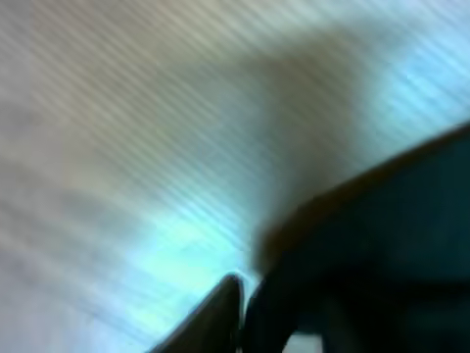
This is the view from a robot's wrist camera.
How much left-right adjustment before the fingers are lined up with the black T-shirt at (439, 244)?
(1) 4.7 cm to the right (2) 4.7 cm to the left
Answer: 1
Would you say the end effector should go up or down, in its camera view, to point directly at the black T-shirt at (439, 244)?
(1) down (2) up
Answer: 2
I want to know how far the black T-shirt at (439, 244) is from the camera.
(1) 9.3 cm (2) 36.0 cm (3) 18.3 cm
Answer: 1
